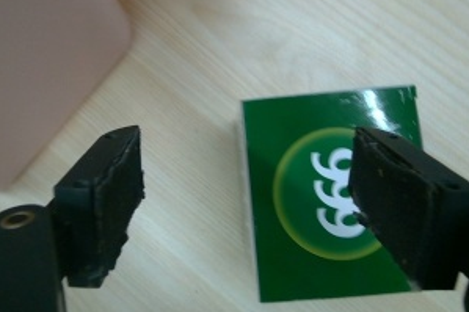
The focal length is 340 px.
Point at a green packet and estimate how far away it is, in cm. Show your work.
Location: (323, 259)
Edges: (328, 95), (343, 295)
Apparent size = sqrt((343 - 328)^2 + (295 - 95)^2) = 201 px
Real size ≈ 8.3 cm
Depth = focal length * real size / apparent size = 340 * 8.3 / 201 = 14.0 cm
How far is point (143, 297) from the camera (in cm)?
21.1
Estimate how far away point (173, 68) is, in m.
0.226
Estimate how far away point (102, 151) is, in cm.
8.4
